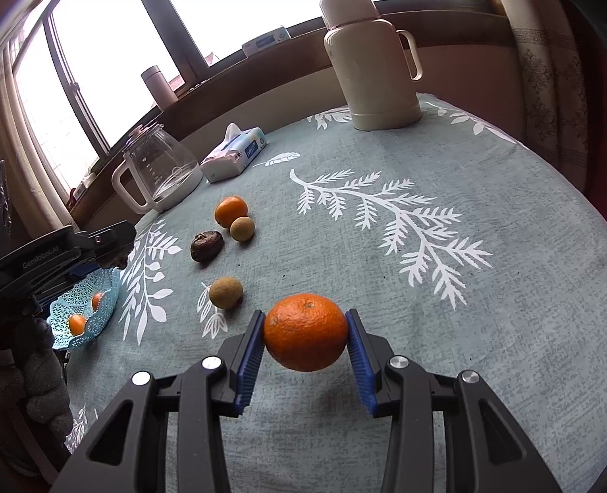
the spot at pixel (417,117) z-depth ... 33 centimetres
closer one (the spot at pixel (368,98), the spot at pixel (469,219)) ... The spot at pixel (469,219)
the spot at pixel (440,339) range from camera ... 11 centimetres
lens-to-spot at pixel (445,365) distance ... 10 centimetres
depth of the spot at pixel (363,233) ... 19 centimetres
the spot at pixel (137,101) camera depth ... 65 centimetres
